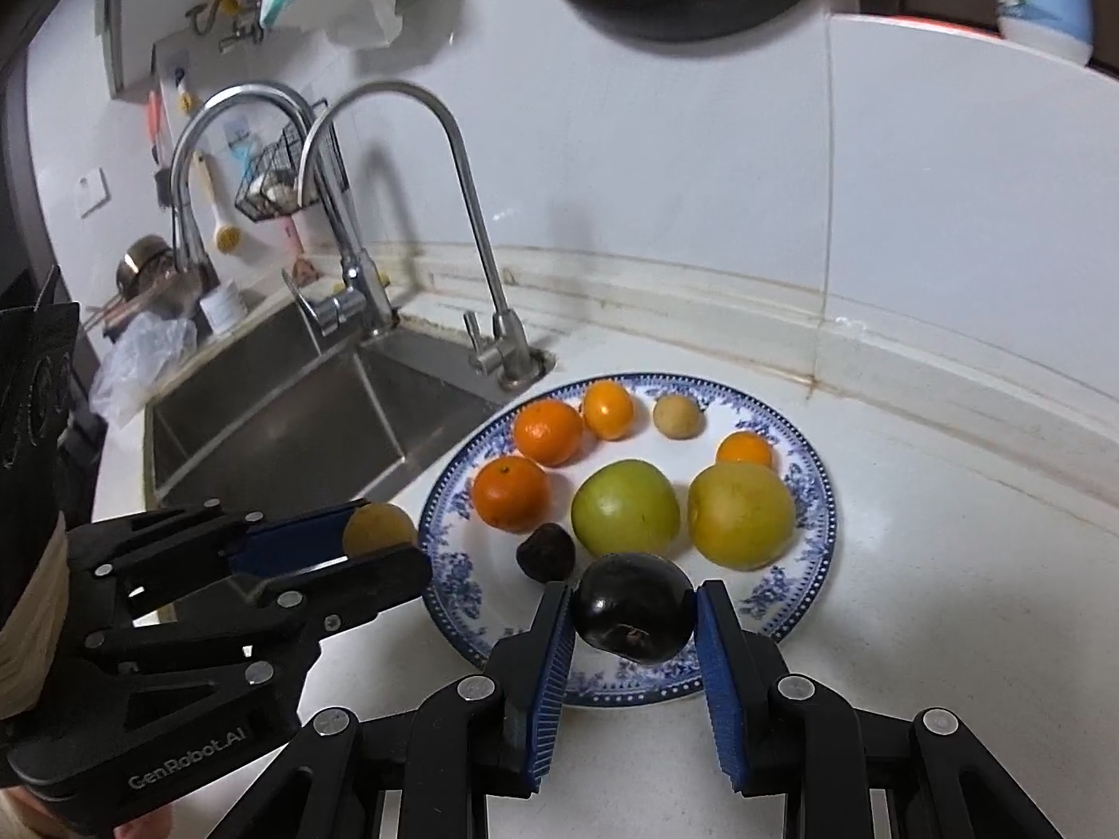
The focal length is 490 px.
Width across the smaller orange fruit @ column 508, row 491, please.
A: 41 millimeters
B: 75 millimeters
C: 22 millimeters
D: 12 millimeters
A
what depth is the smaller orange fruit @ column 508, row 491 at
A: 1035 millimeters
B: 635 millimeters
C: 239 millimeters
D: 390 millimeters
C
Depth reading at the plate?
A: 218 millimeters
B: 344 millimeters
A
